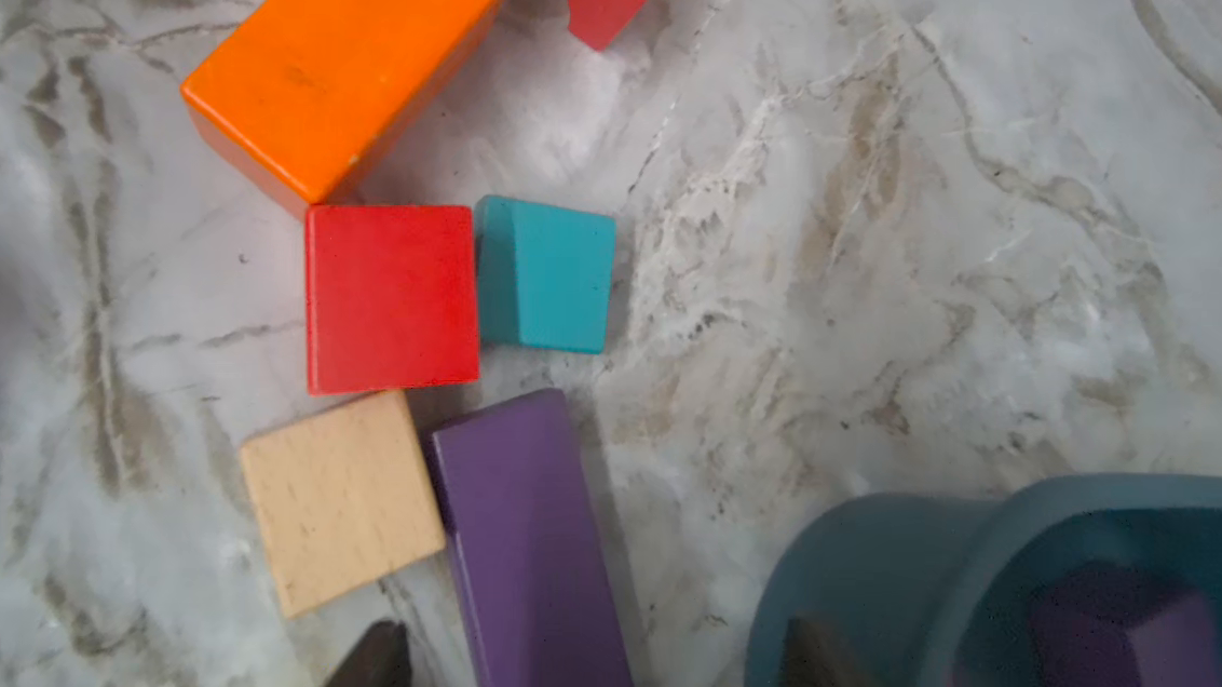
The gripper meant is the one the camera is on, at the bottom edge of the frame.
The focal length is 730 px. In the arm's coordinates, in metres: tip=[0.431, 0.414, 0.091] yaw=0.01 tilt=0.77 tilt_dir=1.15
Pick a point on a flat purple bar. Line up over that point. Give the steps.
Flat purple bar: pixel (532, 565)
Going straight down, the gripper lands at: (501, 576)
Offset right in the image ~ 0.007 m
Offset up in the image ~ 0.001 m
Image right, in the arm's axes = (cos(yaw), sin(yaw)) = (cos(0.01), sin(0.01)) = (1.000, 0.010)
Image up, in the arm's axes = (-sin(yaw), cos(yaw)) = (-0.010, 1.000)
Move = offset right * image right + offset up * image up = 0.007 * (1.000, 0.010) + 0.001 * (-0.010, 1.000) = (0.007, 0.001) m
Goal = tip + move = (0.431, 0.414) + (0.007, 0.001) = (0.438, 0.415) m
Length of the move = sqrt(0.007**2 + 0.001**2) = 0.007 m
Lined up before the move (within 0.02 m)? 0.007 < 0.02, so yes
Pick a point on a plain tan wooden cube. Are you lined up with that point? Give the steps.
Plain tan wooden cube: pixel (342, 498)
Going straight down, the gripper lands at: (501, 576)
Offset right in the image ~ -0.031 m
Offset up in the image ~ 0.015 m
Image right, in the arm's axes = (cos(yaw), sin(yaw)) = (cos(0.01), sin(0.01)) = (1.000, 0.010)
Image up, in the arm's axes = (-sin(yaw), cos(yaw)) = (-0.010, 1.000)
Move = offset right * image right + offset up * image up = -0.031 * (1.000, 0.010) + 0.015 * (-0.010, 1.000) = (-0.031, 0.015) m
Goal = tip + move = (0.431, 0.414) + (-0.031, 0.015) = (0.400, 0.429) m
Length of the move = sqrt((-0.031)**2 + 0.015**2) = 0.034 m
Lined up (within 0.02 m)? 0.034 >= 0.02, so no
